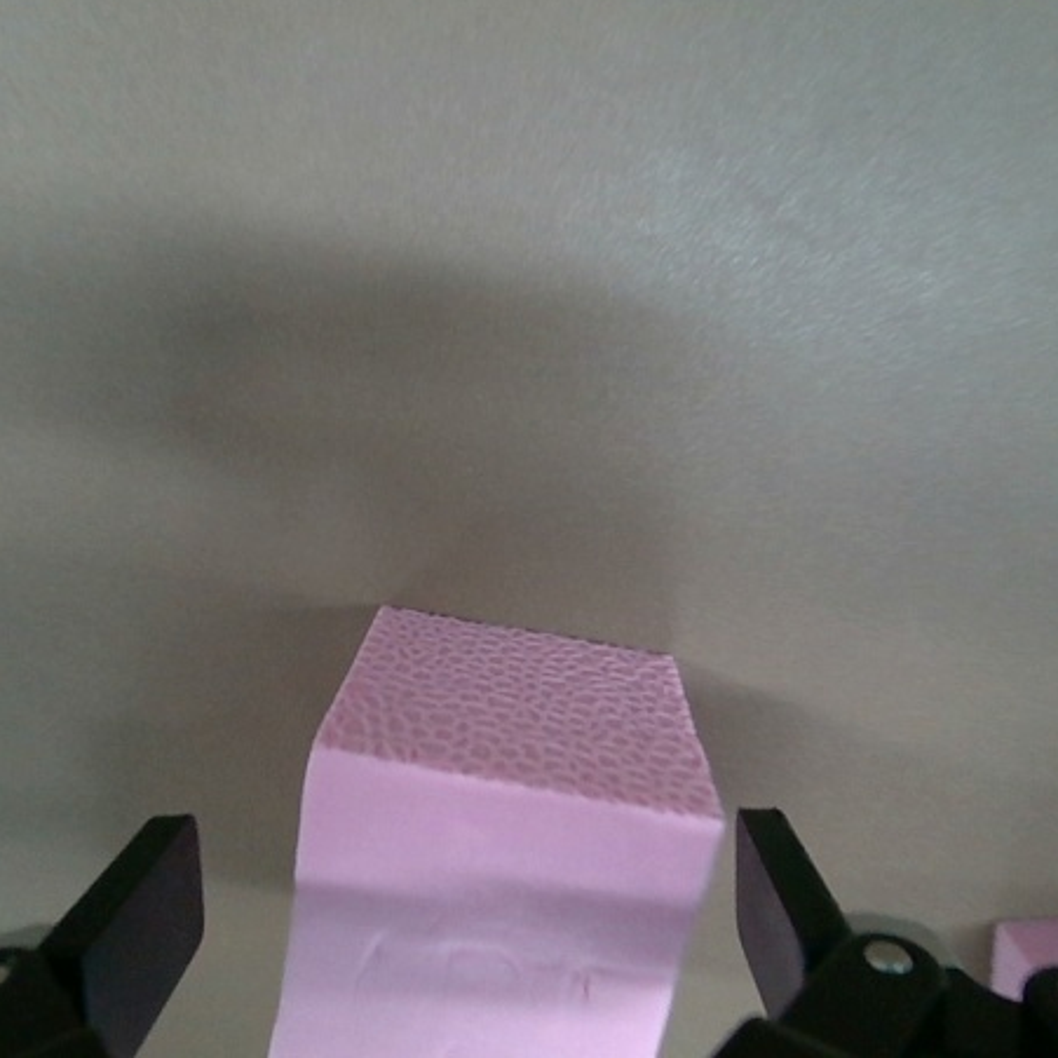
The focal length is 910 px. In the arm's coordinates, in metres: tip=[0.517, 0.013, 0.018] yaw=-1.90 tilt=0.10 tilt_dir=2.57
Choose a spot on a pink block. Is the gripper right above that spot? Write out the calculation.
Pink block: at (498, 869)
Where the gripper would land: (469, 829)
Error right in the image ≈ 0.007 m
Error up in the image ≈ 0.017 m, after correcting for the viewing angle (in raw pixels, the point is below the landing spot)
Image right, in the arm's axes = (cos(yaw), sin(yaw)) = (cos(-1.90), sin(-1.90)) = (-0.323, -0.946)
Image up, in the arm's axes = (-sin(yaw), cos(yaw)) = (0.946, -0.323)
Move = error right × image right + error up × image up = 0.007 × (-0.323, -0.946) + 0.017 × (0.946, -0.323) = (0.014, -0.012) m
Goal = tip + move = (0.517, 0.013) + (0.014, -0.012) = (0.531, 0.001) m
Length of the move = √(0.014² + (-0.012)²) = 0.018 m
Lined up (within 0.02 m)? 0.018 < 0.02, so yes
